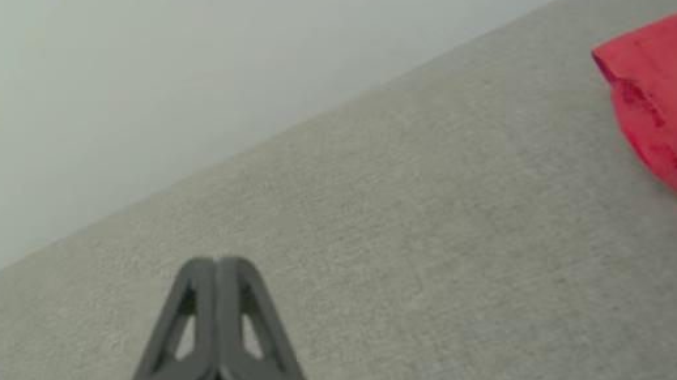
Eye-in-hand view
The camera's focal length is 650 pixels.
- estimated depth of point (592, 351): 22.0 cm
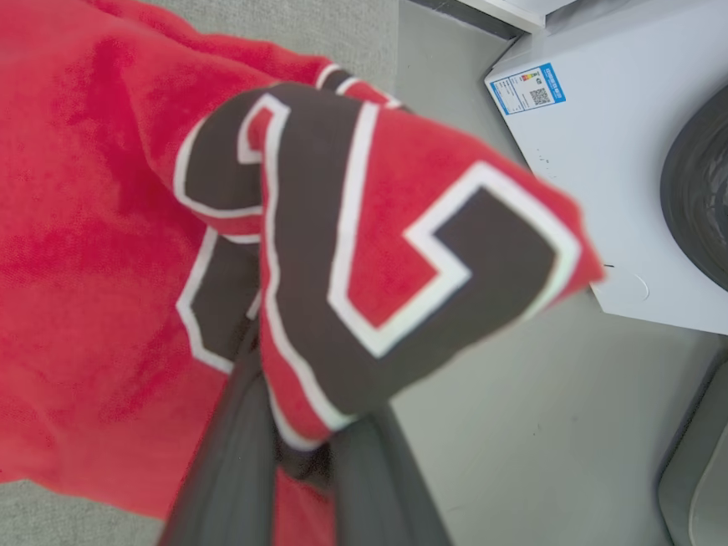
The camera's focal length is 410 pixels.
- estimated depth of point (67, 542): 14.6 cm
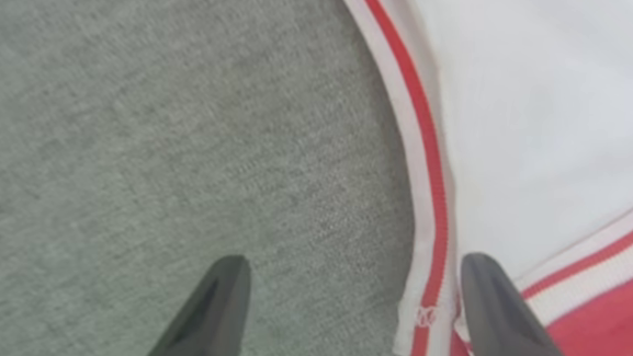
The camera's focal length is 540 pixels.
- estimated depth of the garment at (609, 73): 13.0 cm
